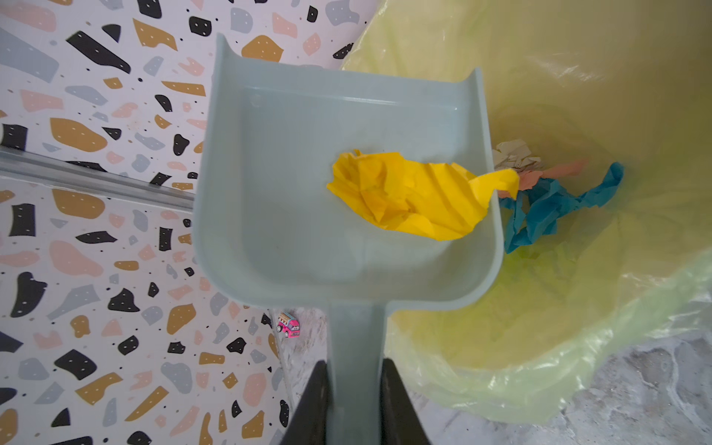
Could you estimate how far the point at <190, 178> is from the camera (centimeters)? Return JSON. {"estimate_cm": 55.6}
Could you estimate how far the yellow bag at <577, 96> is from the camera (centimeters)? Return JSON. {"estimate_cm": 19.5}
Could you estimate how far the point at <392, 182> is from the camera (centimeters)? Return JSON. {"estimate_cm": 12.2}
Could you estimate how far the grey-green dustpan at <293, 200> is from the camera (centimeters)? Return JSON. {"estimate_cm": 12.2}
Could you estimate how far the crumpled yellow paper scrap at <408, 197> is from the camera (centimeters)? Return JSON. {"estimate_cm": 12.2}
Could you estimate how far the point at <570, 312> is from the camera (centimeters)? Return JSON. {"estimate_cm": 11.0}
